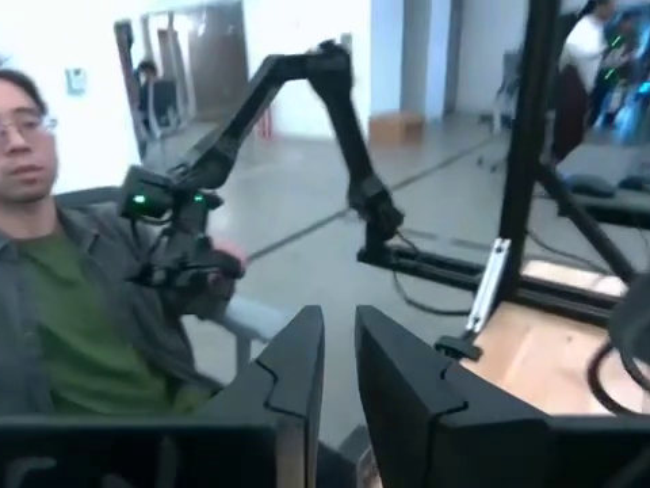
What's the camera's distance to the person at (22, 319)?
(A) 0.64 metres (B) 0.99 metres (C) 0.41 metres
(A)
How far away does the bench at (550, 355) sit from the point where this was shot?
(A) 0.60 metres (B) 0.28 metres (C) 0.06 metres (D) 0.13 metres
(A)
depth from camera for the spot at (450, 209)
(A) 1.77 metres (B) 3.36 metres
(B)
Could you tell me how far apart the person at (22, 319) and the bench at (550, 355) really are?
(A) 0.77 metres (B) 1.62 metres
(A)
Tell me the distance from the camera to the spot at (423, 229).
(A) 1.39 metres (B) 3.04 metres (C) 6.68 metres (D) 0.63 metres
(B)
